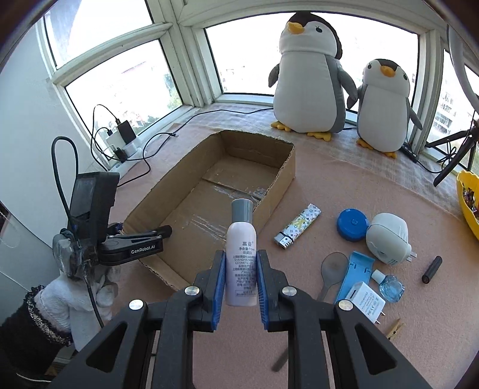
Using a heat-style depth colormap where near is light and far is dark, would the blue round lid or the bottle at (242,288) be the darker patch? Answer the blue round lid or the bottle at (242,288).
the blue round lid
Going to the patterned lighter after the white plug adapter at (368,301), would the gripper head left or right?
left
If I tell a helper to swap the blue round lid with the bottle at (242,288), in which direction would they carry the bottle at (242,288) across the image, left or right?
right
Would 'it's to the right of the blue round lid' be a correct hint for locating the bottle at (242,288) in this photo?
no
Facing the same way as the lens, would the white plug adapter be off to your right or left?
right
